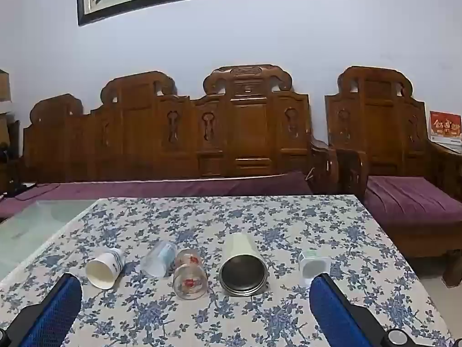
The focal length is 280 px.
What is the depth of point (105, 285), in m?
0.56
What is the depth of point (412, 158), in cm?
131.5
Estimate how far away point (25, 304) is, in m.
0.49
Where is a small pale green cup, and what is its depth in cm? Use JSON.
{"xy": [314, 263], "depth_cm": 49.7}
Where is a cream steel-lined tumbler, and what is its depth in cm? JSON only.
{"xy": [241, 266], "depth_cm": 51.6}
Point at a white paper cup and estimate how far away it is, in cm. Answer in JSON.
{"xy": [104, 267], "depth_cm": 54.8}
